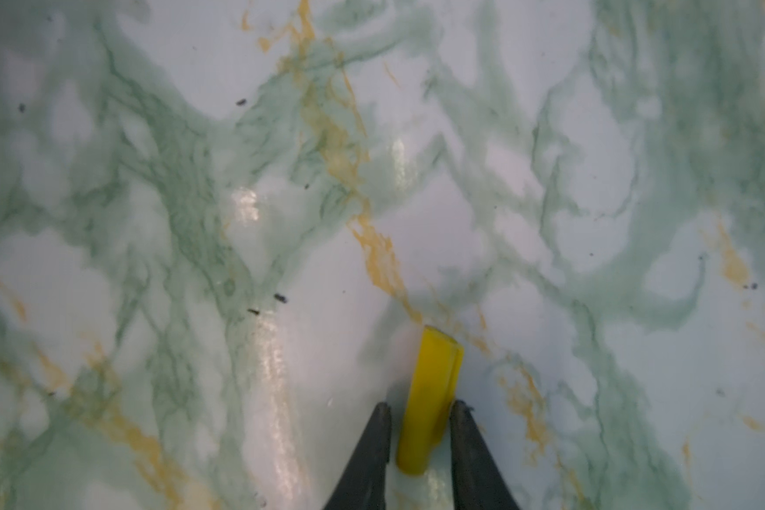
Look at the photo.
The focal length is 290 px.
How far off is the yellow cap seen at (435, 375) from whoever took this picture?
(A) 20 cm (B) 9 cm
B
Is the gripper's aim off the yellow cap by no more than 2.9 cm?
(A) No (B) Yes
B
